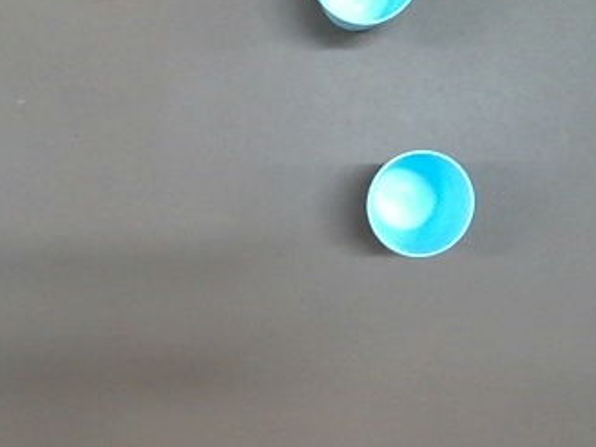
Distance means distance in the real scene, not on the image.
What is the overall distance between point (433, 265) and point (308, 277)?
10.6 centimetres

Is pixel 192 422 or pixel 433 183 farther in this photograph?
pixel 192 422

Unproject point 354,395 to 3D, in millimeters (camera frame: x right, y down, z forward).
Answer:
(49, 151, 608)

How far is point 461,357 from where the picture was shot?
1.985ft

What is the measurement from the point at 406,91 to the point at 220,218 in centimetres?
18.5

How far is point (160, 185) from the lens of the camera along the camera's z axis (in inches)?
23.49

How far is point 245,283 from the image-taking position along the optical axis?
0.602 m

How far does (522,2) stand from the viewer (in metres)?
0.582

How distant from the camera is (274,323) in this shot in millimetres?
605

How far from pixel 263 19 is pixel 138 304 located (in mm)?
262

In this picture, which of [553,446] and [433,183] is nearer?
[433,183]

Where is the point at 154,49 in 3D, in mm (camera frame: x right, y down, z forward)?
(-119, -142, 588)

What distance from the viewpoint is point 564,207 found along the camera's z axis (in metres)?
0.595

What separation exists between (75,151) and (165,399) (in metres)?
0.231

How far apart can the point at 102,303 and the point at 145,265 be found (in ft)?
0.172

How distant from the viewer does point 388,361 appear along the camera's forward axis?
60.6cm

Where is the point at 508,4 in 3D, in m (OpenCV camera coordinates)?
(0.164, -0.170, 0.583)

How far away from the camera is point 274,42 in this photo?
587mm

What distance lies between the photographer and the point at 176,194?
0.597 meters

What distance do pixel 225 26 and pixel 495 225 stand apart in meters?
0.276
